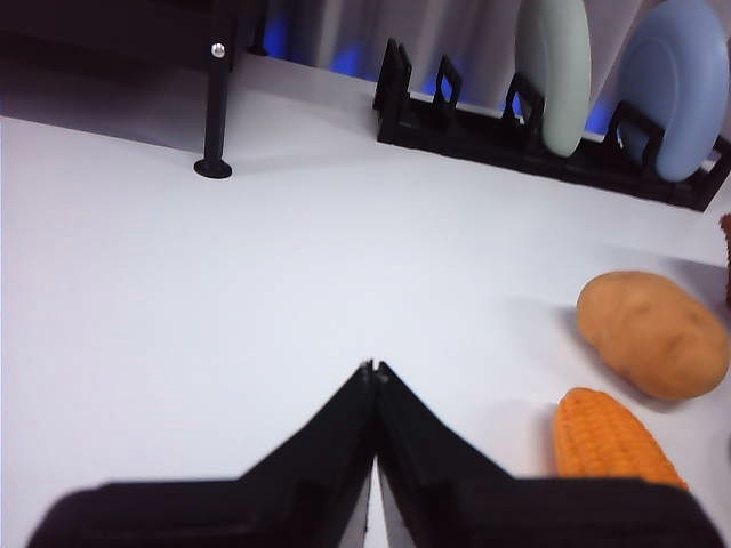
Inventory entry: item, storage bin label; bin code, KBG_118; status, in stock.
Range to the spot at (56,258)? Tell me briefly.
The spot at (56,258) is at a depth of 29.4 cm.
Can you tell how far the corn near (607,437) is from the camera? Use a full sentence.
The distance between the lens and the corn near (607,437) is 22.4 cm.
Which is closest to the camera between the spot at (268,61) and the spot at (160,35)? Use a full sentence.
The spot at (268,61) and the spot at (160,35) differ in depth, and the closer of them is the spot at (160,35).
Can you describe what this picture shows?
A dark gripper points over a white tabletop with toy-like food on the right, a black rack holding two plates at the back, and a black-legged structure at the upper left.
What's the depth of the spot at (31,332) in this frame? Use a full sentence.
The photo places the spot at (31,332) at a depth of 25.0 cm.
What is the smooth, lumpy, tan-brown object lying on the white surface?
It looks like a potato.
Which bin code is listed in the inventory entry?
The bin code listed is KBG_118.
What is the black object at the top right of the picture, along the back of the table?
A dish rack
